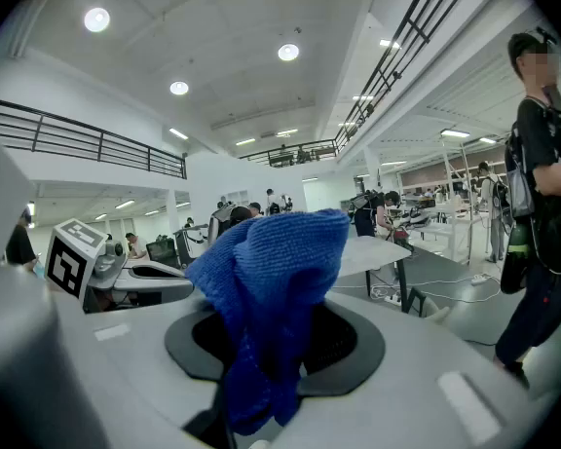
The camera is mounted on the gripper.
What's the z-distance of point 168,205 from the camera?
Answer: 410.8 centimetres
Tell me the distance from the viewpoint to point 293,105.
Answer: 521.4 centimetres
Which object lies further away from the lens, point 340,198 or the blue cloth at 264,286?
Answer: point 340,198
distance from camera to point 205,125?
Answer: 524.6 centimetres
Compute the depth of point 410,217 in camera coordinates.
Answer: 243.1 centimetres
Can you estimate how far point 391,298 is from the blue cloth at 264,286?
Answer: 186.9 centimetres
